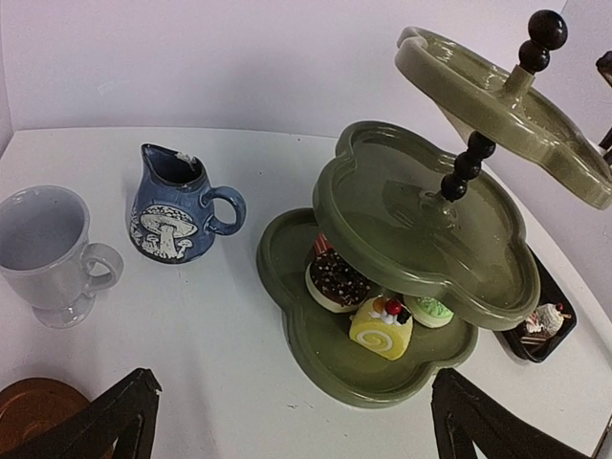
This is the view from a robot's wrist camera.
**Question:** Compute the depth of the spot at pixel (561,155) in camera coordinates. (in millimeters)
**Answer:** 133 millimeters

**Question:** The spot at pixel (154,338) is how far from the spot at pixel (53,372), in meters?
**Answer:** 0.096 meters

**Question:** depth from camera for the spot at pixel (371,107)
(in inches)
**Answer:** 24.0 inches

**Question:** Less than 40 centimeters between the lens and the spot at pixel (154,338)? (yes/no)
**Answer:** yes

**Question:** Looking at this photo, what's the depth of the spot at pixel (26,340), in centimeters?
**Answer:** 19.9 centimeters

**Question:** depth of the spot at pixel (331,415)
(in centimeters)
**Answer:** 24.7 centimeters

